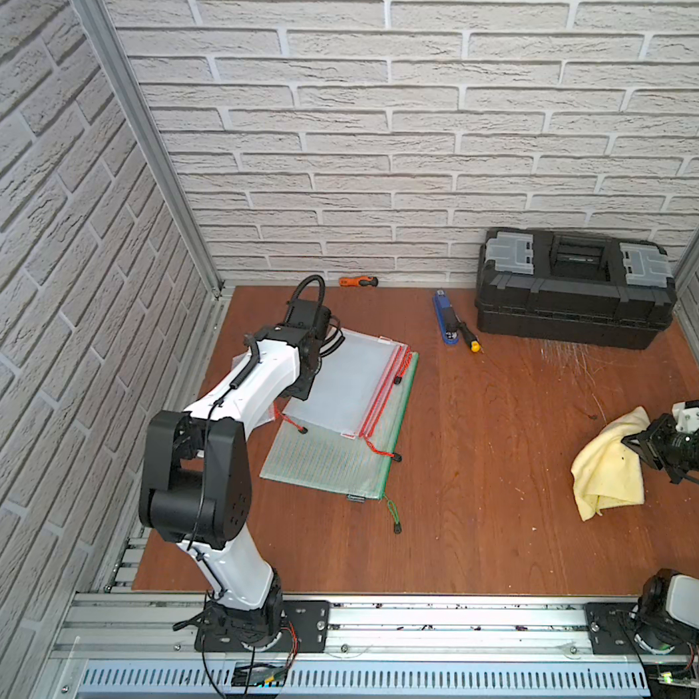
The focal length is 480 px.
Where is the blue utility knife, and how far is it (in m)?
(450, 323), 1.086 m
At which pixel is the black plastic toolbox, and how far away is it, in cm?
(536, 285), 100.0 cm
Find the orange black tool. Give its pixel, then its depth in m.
(344, 281), 1.242 m
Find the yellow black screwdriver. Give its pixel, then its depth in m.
(474, 344), 1.087 m
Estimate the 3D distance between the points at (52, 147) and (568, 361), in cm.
101.1
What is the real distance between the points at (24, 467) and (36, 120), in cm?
48.7
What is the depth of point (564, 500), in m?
0.89
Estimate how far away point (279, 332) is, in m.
0.69
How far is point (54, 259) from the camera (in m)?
0.72
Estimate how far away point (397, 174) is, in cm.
103.6
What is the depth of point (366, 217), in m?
1.12
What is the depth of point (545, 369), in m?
1.08
